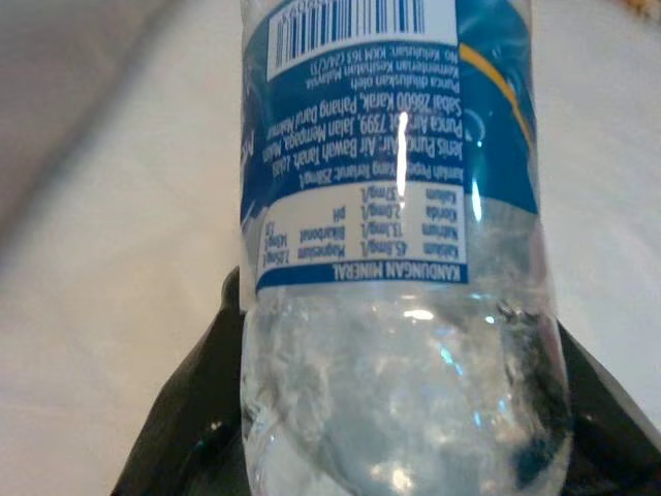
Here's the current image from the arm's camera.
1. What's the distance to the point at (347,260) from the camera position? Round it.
That's 6 centimetres.
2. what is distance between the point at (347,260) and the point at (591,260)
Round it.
About 26 centimetres, straight-line.
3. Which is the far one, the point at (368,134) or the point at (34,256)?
The point at (34,256), I'd say.
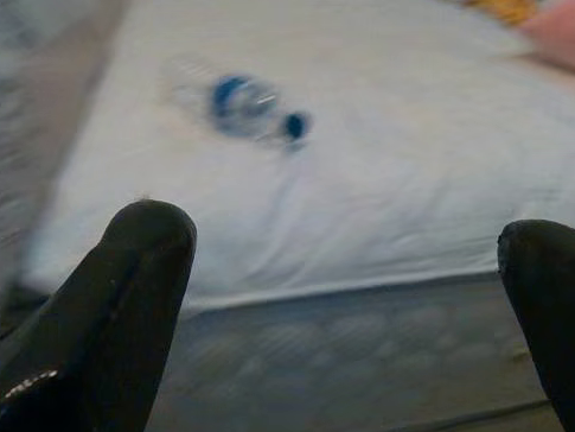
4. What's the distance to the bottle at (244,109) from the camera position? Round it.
That's 52 centimetres.
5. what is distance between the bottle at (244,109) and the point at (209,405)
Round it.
About 31 centimetres, straight-line.
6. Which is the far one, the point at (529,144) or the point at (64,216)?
The point at (529,144), I'd say.
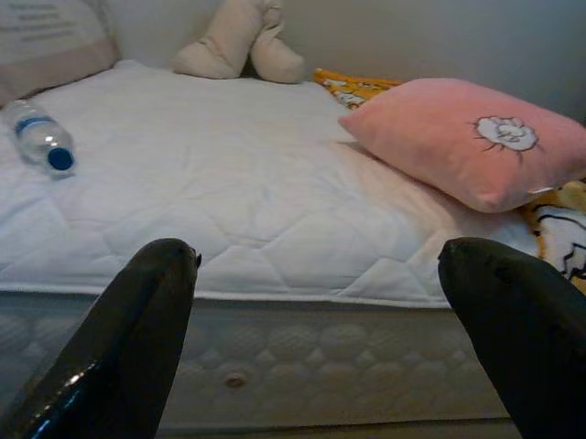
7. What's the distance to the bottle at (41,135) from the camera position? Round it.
That's 50 centimetres.
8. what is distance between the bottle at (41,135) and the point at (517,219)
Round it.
About 69 centimetres, straight-line.
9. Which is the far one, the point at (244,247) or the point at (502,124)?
The point at (502,124), I'd say.
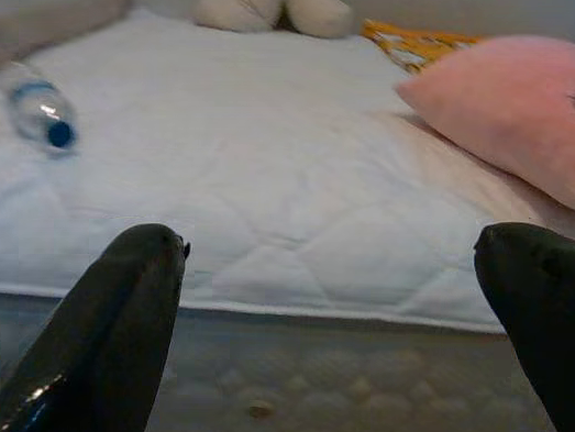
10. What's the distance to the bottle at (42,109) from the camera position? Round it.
That's 50 centimetres.
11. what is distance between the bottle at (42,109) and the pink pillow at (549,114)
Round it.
About 57 centimetres, straight-line.
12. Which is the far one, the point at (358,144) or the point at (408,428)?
The point at (358,144), I'd say.
